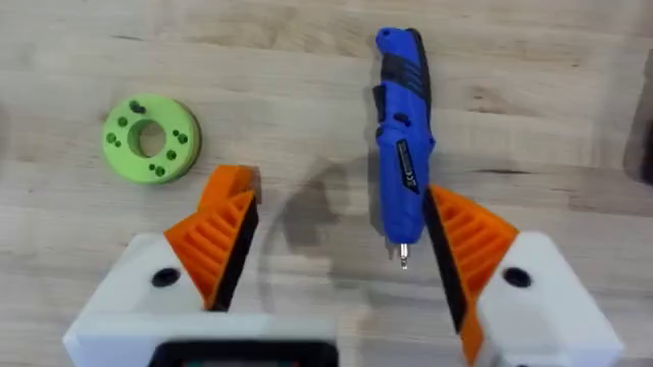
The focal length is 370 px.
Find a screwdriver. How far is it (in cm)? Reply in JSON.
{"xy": [402, 92], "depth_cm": 34.4}
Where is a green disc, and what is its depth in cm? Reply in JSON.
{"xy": [148, 108], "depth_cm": 36.1}
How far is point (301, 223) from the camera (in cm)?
37.8
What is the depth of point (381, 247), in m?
0.38
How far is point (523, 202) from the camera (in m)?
0.38
